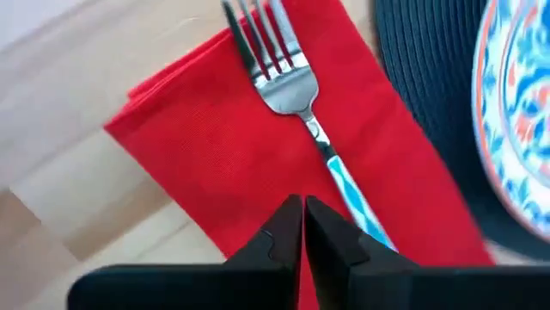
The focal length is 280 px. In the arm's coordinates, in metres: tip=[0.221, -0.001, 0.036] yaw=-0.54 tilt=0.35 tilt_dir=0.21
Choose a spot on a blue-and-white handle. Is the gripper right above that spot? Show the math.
Blue-and-white handle: at (362, 212)
Going straight down, the gripper lands at: (283, 191)
Error right in the picture ≈ 0.042 m
Error up in the picture ≈ -0.013 m
Picture right, in the arm's axes = (cos(yaw), sin(yaw)) = (cos(-0.54), sin(-0.54)) = (0.858, -0.514)
Picture up, in the arm's axes = (-sin(yaw), cos(yaw)) = (0.514, 0.858)
Move = error right * picture right + error up * picture up = 0.042 * (0.858, -0.514) + (-0.013) * (0.514, 0.858) = (0.029, -0.033) m
New position = tip + move = (0.221, -0.001) + (0.029, -0.033) = (0.250, -0.034) m
Length of the move = sqrt(0.029^2 + (-0.033)^2) = 0.044 m
Lined up (within 0.02 m)? 0.044 >= 0.02, so no
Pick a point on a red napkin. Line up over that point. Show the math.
Red napkin: at (229, 155)
Going straight down, the gripper lands at: (283, 191)
Error right in the picture ≈ -0.026 m
Error up in the picture ≈ 0.018 m
Picture right, in the arm's axes = (cos(yaw), sin(yaw)) = (cos(-0.54), sin(-0.54)) = (0.858, -0.514)
Picture up, in the arm's axes = (-sin(yaw), cos(yaw)) = (0.514, 0.858)
Move = error right * picture right + error up * picture up = -0.026 * (0.858, -0.514) + 0.018 * (0.514, 0.858) = (-0.013, 0.029) m
New position = tip + move = (0.221, -0.001) + (-0.013, 0.029) = (0.208, 0.028) m
Length of the move = sqrt((-0.013)^2 + 0.029^2) = 0.032 m
Lined up already (within 0.02 m)? 0.032 >= 0.02, so no
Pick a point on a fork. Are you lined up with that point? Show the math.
Fork: at (284, 78)
Going straight down, the gripper lands at: (283, 191)
Error right in the picture ≈ 0.000 m
Error up in the picture ≈ 0.054 m
Picture right, in the arm's axes = (cos(yaw), sin(yaw)) = (cos(-0.54), sin(-0.54)) = (0.858, -0.514)
Picture up, in the arm's axes = (-sin(yaw), cos(yaw)) = (0.514, 0.858)
Move = error right * picture right + error up * picture up = 0.000 * (0.858, -0.514) + 0.054 * (0.514, 0.858) = (0.028, 0.046) m
New position = tip + move = (0.221, -0.001) + (0.028, 0.046) = (0.249, 0.045) m
Length of the move = sqrt(0.028^2 + 0.046^2) = 0.054 m
Lined up (within 0.02 m)? 0.054 >= 0.02, so no
